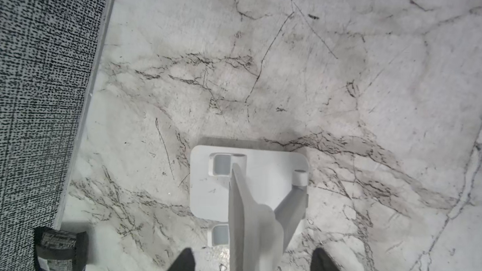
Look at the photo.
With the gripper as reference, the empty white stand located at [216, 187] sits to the left.
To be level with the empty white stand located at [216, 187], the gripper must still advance 4.2 in.
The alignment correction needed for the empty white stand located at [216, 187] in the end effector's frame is 1.2 in to the left and 1.9 in down.
